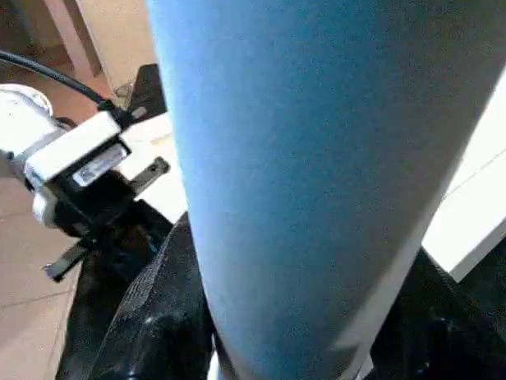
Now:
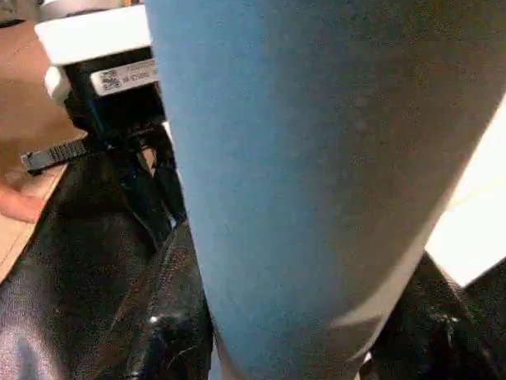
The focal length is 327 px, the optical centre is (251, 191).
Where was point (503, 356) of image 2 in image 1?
on the gripper
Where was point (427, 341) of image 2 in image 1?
on the gripper
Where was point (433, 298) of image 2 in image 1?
on the gripper
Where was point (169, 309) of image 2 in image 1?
on the gripper
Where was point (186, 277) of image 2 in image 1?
on the gripper
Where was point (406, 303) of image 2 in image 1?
on the gripper
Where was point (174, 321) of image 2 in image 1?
on the gripper
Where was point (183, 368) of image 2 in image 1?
on the gripper
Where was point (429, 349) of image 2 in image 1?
on the gripper
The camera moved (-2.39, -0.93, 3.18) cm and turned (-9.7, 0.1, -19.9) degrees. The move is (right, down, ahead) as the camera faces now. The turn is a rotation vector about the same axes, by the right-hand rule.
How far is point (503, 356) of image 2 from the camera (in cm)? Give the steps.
Match in image 1: it moves with the camera, so can't triangulate
Depth: about 5.7 cm
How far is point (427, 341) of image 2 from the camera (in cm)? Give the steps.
Match in image 1: it moves with the camera, so can't triangulate
Depth: about 6.6 cm
